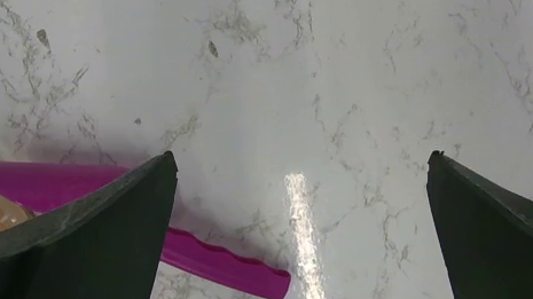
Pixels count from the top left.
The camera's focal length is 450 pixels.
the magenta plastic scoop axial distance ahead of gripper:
2.6 in.
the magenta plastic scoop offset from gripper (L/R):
6.7 in to the left.
